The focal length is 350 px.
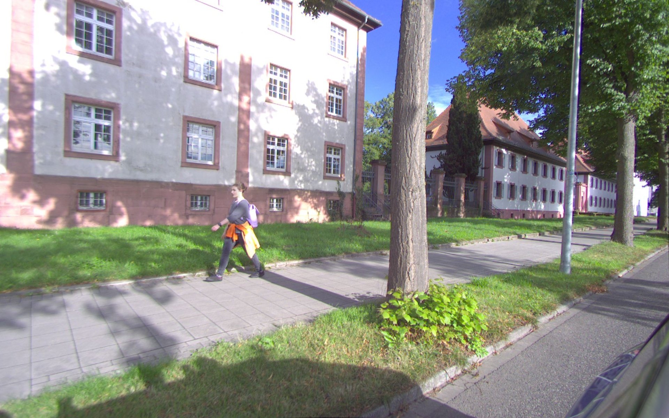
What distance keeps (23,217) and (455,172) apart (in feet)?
94.1

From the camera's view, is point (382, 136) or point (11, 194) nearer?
point (11, 194)

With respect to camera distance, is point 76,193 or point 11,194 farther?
point 76,193

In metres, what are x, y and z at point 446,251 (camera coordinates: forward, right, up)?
(9.63, 3.24, -1.24)

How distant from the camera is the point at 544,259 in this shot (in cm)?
905

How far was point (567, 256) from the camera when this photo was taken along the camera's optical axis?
29.5 feet

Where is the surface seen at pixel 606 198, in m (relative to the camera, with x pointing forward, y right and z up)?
(61.05, 48.77, 1.10)

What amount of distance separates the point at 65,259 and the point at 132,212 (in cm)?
779

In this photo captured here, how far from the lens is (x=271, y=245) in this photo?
831 centimetres

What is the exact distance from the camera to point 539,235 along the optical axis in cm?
1533

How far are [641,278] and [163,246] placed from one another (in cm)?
1026

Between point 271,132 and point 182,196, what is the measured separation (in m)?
5.15

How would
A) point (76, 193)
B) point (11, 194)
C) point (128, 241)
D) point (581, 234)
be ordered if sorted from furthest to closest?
point (581, 234) > point (76, 193) > point (11, 194) > point (128, 241)

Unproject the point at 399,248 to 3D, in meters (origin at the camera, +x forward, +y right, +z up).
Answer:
(9.21, 1.86, -1.12)

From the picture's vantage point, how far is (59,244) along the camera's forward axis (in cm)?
672

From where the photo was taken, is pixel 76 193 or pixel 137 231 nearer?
pixel 137 231

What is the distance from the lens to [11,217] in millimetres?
10682

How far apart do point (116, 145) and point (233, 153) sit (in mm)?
4496

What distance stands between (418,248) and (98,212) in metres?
11.0

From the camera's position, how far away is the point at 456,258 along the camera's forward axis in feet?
27.7

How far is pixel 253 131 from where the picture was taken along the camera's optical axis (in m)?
16.0

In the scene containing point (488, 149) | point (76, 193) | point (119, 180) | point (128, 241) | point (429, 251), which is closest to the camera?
point (128, 241)

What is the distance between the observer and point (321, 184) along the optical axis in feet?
61.7
